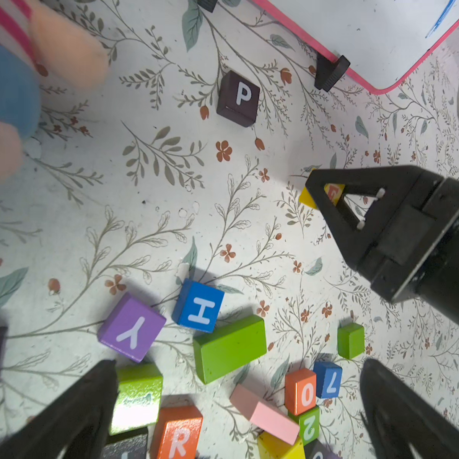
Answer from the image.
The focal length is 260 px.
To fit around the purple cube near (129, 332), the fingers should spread 3.1 centimetres.
